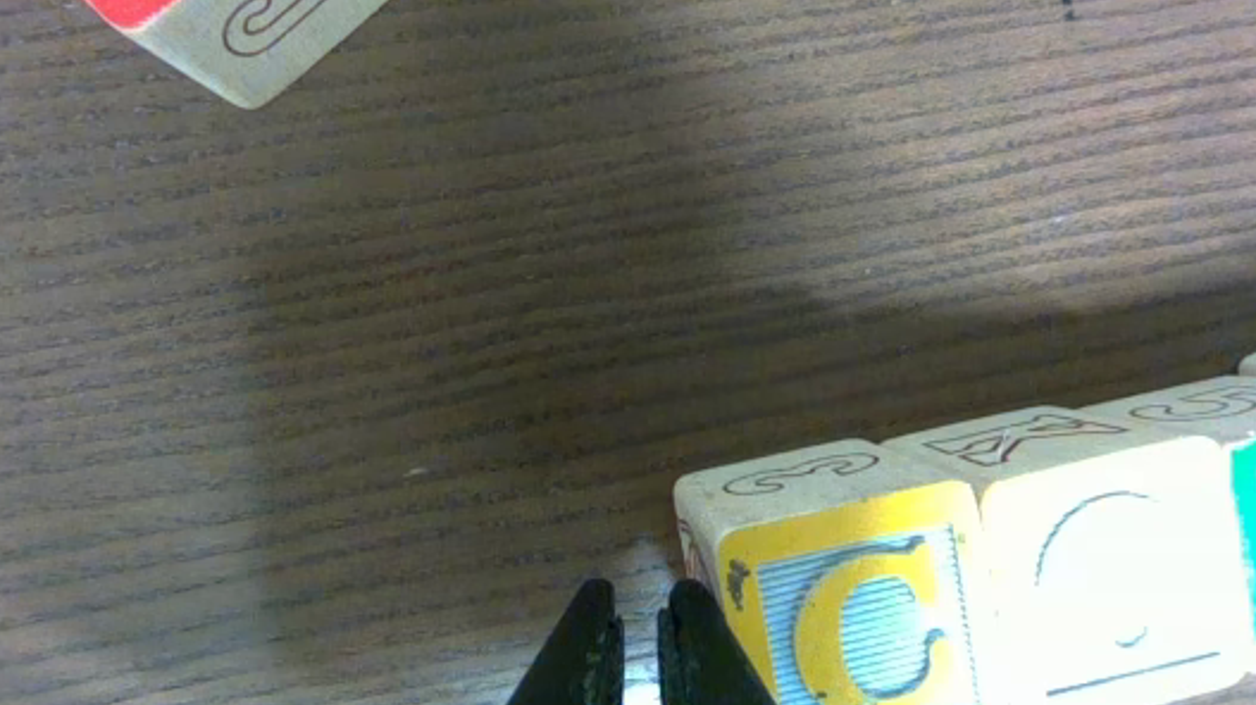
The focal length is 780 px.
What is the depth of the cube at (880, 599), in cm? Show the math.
Physical size ≈ 2.8 cm
Edges: (732, 630), (982, 578)
Size in pixels = √((982 − 732)² + (630 − 578)²) = 255 px
Distance from the camera = focal length × physical size / size in pixels = 780 × 2.8 / 255 = 8.6 cm
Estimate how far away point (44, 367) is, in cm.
10.2
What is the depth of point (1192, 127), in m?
0.117
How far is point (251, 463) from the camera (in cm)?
10.5
